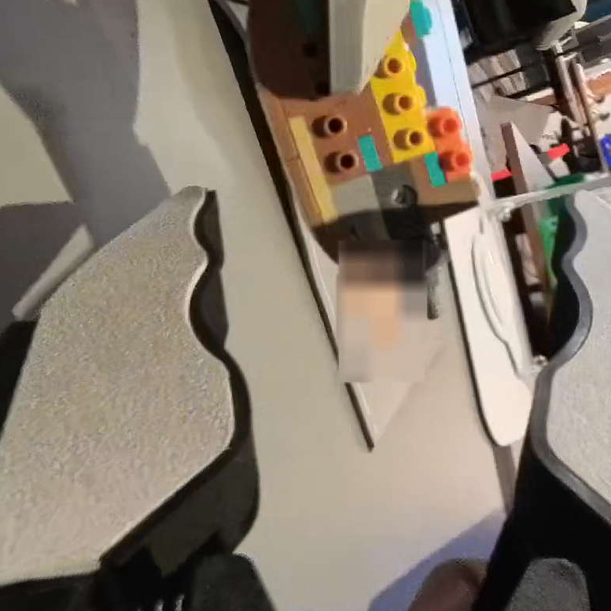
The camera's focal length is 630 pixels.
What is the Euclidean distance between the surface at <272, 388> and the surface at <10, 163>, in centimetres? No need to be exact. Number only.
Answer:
11
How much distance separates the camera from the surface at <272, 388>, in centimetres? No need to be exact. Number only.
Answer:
22
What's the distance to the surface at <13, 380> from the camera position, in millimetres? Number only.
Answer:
87
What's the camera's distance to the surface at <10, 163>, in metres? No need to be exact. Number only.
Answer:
0.15
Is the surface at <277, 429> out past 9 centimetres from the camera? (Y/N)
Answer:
Y
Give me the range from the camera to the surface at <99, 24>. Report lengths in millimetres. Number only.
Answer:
184
